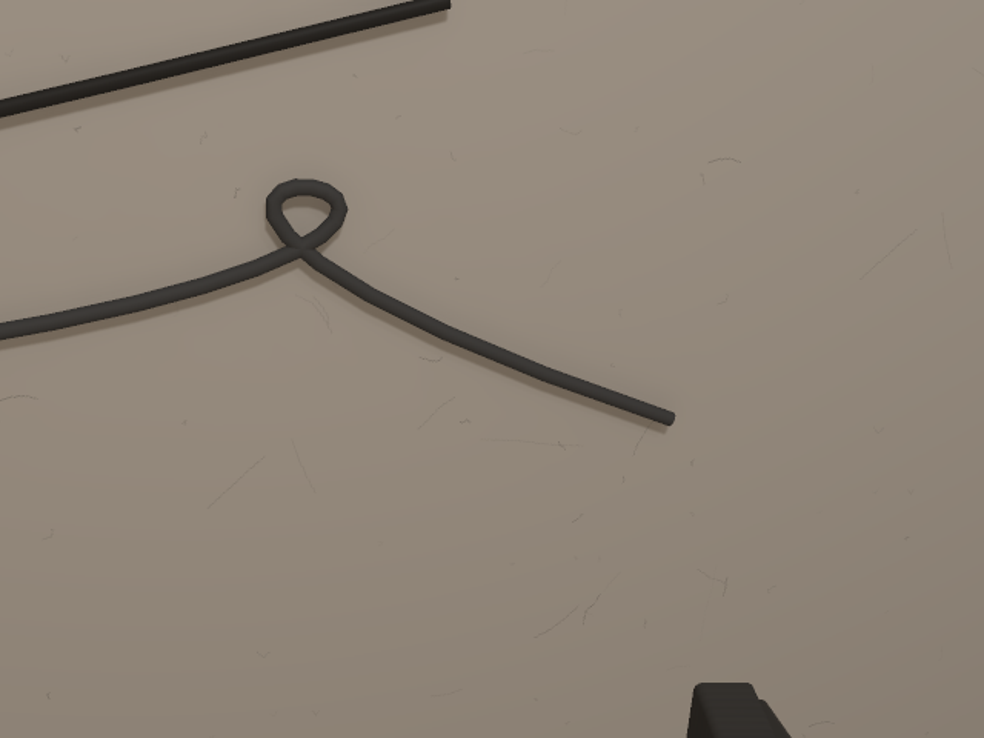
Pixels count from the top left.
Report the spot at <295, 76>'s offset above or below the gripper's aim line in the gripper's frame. up by 32 mm
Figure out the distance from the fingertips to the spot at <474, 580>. approx. 229 mm
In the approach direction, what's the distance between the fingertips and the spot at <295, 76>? approx. 197 mm
